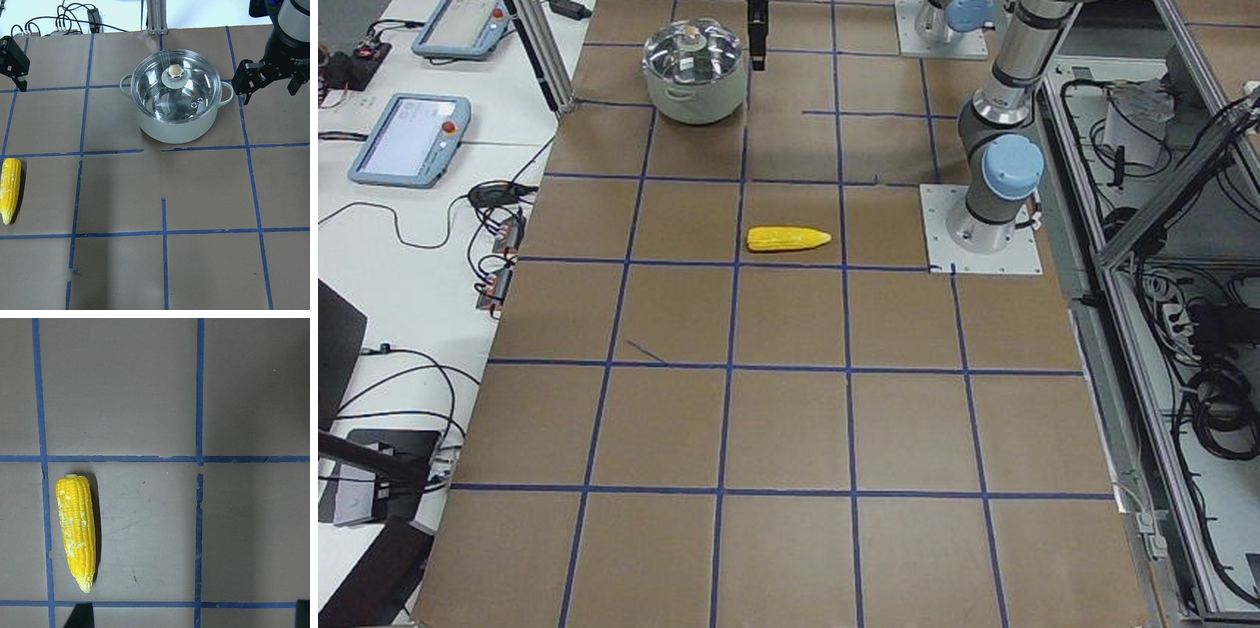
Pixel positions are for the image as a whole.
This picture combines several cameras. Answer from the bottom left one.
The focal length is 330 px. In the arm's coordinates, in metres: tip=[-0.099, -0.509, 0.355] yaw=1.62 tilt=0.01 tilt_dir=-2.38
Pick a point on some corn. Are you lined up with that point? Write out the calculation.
Corn: at (75, 533)
Spot straight below the gripper: (178, 503)
Error right in the image ≈ -0.148 m
Error up in the image ≈ -0.034 m
Image right, in the arm's axes = (cos(yaw), sin(yaw)) = (cos(1.62), sin(1.62)) = (-0.049, 0.999)
Image up, in the arm's axes = (-sin(yaw), cos(yaw)) = (-0.999, -0.049)
Move = error right × image right + error up × image up = -0.148 × (-0.049, 0.999) + (-0.034) × (-0.999, -0.049) = (0.041, -0.146) m
Goal = tip + move = (-0.099, -0.509) + (0.041, -0.146) = (-0.058, -0.655) m
Distance to move = √(0.041² + (-0.146)²) = 0.152 m
Lined up (within 0.02 m)? 0.152 ≥ 0.02, so no
